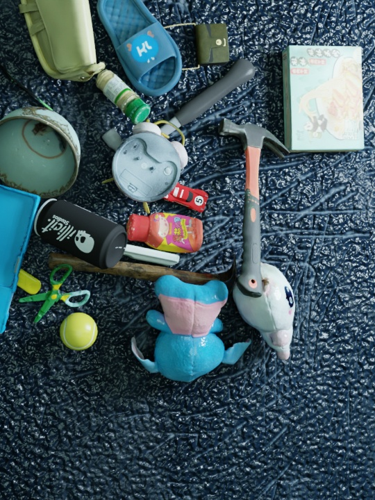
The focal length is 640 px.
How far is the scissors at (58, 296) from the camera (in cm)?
112.0
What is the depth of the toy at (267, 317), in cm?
114.2
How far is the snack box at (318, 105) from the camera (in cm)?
119.5
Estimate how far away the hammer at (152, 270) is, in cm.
112.2
